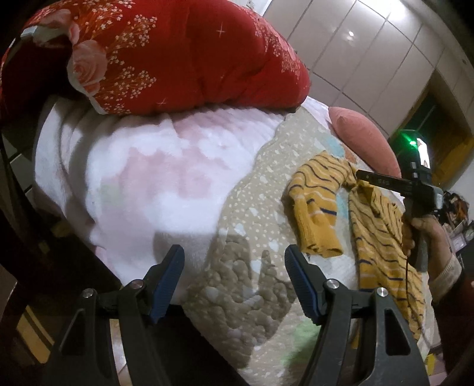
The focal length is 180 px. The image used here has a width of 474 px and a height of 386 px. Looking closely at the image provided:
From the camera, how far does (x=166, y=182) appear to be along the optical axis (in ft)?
0.550

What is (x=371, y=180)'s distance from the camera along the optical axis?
0.814ft

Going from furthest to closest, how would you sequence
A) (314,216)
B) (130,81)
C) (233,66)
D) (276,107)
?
(276,107) → (233,66) → (314,216) → (130,81)

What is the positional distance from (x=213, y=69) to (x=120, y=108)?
15.8 centimetres

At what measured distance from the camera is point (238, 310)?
0.135 meters

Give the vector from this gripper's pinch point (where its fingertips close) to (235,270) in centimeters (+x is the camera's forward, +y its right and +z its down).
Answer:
(1.8, 0.1, 2.6)

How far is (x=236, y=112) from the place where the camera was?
365 millimetres

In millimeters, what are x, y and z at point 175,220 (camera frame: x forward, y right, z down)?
(156, -52, 19)

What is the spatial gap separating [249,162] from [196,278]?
0.600 ft

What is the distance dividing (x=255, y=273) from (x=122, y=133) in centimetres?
21.2

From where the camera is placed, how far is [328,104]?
1.784 m

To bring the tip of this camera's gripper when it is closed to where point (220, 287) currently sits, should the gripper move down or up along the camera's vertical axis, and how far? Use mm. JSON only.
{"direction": "down", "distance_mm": 39}

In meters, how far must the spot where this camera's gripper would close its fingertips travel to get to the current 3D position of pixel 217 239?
0.033

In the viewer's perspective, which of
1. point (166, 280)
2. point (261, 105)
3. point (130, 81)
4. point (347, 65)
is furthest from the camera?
point (347, 65)

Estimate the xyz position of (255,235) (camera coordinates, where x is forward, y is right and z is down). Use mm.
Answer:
(173, 20, 35)

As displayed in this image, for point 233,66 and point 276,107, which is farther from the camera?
point 276,107

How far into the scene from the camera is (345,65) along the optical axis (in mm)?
1376

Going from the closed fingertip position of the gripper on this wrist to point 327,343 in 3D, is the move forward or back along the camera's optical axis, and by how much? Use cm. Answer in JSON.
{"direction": "back", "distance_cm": 9.0}

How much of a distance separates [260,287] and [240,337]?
0.050 m

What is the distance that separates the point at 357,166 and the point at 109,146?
68.5 centimetres

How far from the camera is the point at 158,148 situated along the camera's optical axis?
19.0 centimetres

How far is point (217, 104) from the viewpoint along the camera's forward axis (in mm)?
362

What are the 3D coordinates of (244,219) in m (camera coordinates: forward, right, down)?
(0.180, 0.010, 0.020)

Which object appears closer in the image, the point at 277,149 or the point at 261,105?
the point at 277,149

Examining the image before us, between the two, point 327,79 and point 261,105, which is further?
point 327,79

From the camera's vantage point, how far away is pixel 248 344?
0.125 m

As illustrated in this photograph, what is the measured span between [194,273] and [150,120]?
21.3 centimetres
